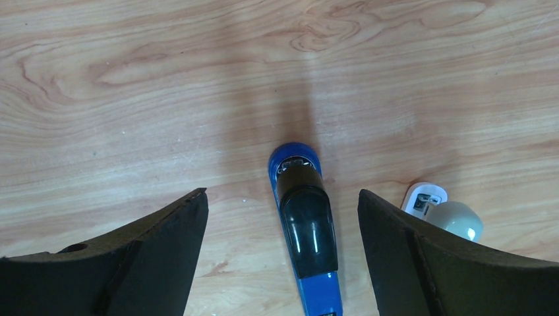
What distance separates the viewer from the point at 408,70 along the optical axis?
19.3 cm

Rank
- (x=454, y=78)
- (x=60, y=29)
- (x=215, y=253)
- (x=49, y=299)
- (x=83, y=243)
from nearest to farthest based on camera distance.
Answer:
1. (x=49, y=299)
2. (x=83, y=243)
3. (x=60, y=29)
4. (x=454, y=78)
5. (x=215, y=253)

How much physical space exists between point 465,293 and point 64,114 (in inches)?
9.00

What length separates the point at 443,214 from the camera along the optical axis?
0.575 ft

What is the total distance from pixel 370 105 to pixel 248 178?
100 mm

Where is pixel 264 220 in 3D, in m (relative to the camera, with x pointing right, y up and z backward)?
(-0.016, -0.045, -0.216)

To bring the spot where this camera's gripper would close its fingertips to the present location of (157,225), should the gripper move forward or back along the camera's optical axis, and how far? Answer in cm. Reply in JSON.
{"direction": "back", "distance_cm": 5.7}

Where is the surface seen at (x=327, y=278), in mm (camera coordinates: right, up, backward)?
(26, -73, -175)

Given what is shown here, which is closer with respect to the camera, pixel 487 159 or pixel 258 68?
pixel 258 68

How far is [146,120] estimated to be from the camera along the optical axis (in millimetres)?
189

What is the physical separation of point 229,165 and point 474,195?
19.2 cm

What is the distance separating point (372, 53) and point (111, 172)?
0.20 meters

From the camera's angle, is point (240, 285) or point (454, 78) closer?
point (454, 78)

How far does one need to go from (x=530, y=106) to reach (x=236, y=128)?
214mm

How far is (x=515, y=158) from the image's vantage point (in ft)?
0.71

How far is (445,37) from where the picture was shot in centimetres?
18.8

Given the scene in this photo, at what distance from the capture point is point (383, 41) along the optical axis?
18.6cm

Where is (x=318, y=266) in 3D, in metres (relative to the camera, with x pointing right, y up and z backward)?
(0.020, -0.061, -0.165)

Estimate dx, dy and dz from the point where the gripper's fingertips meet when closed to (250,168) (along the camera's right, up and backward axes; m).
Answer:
(-0.023, 0.012, -0.054)

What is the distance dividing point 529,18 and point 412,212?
0.15 metres

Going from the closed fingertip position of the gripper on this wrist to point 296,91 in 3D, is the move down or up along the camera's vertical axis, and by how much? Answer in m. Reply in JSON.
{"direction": "up", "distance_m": 0.064}

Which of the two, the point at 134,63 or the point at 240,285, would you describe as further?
the point at 240,285

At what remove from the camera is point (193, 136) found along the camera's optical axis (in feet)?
0.64

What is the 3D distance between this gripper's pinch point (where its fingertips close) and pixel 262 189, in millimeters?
61

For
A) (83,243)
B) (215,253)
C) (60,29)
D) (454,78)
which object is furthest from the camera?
(215,253)

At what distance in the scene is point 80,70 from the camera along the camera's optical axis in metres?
0.18

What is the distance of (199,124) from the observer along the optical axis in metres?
0.19
